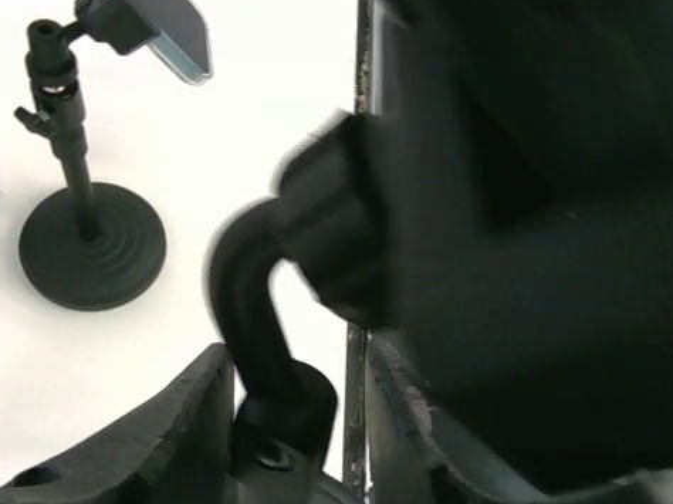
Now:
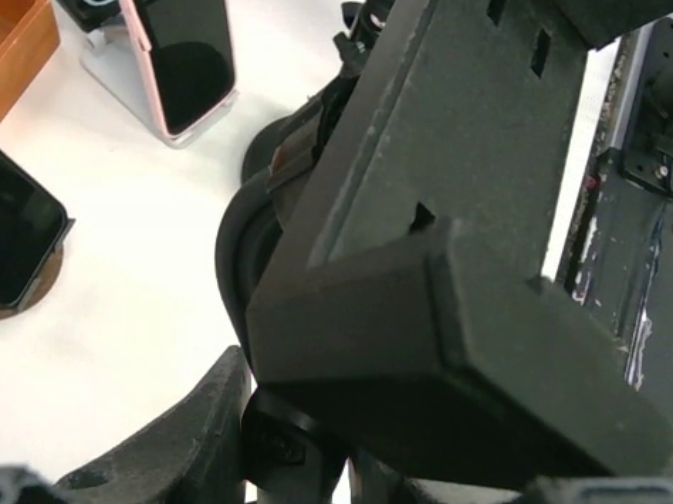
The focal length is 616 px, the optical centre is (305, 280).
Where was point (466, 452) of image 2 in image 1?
on the gripper
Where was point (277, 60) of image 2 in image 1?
[34, 145]
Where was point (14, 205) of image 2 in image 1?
out of view
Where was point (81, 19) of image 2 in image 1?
out of view
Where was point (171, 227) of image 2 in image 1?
out of view
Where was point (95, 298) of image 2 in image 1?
out of view
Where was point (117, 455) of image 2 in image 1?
on the gripper
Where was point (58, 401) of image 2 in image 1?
out of view
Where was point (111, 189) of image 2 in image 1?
out of view
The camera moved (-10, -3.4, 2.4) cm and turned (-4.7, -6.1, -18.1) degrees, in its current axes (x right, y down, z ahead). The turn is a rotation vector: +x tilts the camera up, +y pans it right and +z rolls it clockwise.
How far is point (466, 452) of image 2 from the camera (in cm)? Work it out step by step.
Match in image 1: it moves with the camera, so can't triangulate
Depth: about 7.6 cm
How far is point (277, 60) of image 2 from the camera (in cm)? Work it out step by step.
Match in image 1: (34, 145)
Lens distortion: small
Without the rotation = (34, 145) rotated by (4.7, 6.1, 18.1) degrees = (164, 30)
Disparity in x = 164 - 277 = -113 px
Pixels from centre = 164 - 305 = -141 px
Depth = (focal length * move right - pixels from centre * move ahead) / disparity = (616 * (-10) - (-141) * 2.4) / (-113) = (-6160 - (-338.4)) / (-113) = -5821.6 / (-113) = 51.5 cm
